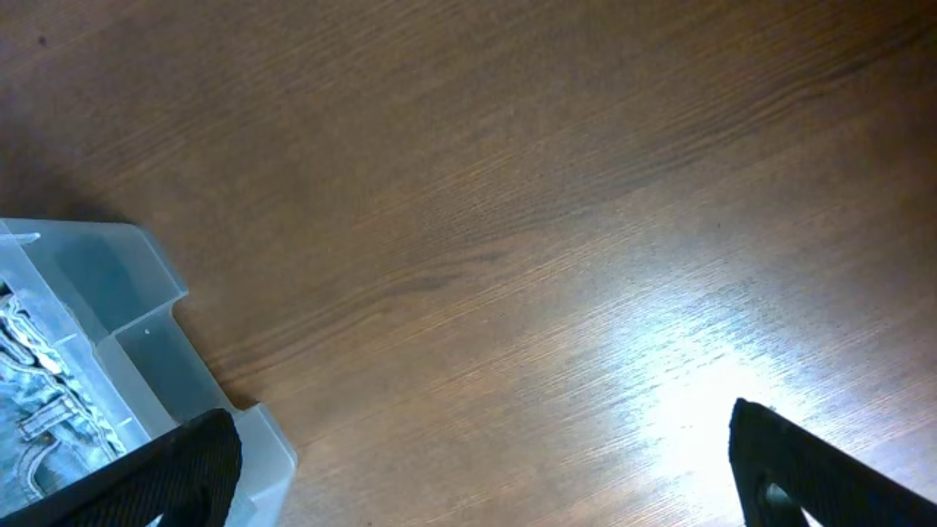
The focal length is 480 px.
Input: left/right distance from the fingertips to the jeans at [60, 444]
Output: Left: 24.2 cm.
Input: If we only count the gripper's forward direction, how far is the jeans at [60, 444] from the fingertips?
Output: About 13.7 cm.
